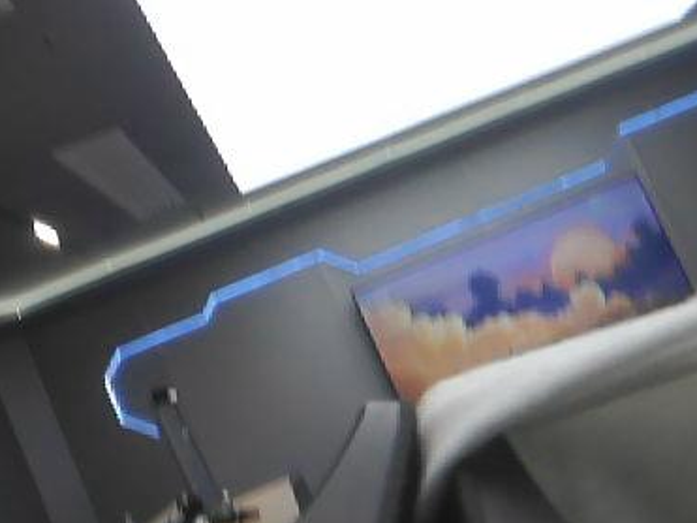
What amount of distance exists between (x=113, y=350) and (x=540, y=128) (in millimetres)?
1970

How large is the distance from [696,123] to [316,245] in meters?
1.66

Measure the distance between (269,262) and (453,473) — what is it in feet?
12.34

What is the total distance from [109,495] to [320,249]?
4.093 ft

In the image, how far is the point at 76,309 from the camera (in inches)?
153.72

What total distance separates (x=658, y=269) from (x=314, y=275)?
138.4cm

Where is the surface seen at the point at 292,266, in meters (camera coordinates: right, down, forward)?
(-0.228, 0.018, 3.821)

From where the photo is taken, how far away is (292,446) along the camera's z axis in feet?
11.97

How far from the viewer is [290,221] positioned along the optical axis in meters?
3.87

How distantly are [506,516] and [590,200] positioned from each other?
12.427ft

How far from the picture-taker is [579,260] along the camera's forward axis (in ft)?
12.08

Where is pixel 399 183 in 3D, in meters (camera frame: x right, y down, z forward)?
(0.211, -0.326, 3.852)

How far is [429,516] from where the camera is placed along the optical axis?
4.14 inches

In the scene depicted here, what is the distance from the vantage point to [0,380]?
3.88 meters

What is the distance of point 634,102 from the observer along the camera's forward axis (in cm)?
383.4

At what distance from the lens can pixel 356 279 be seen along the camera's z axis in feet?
12.36

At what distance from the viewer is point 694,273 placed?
3.63 m

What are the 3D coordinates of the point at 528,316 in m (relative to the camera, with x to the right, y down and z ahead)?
(0.716, 0.221, 3.654)
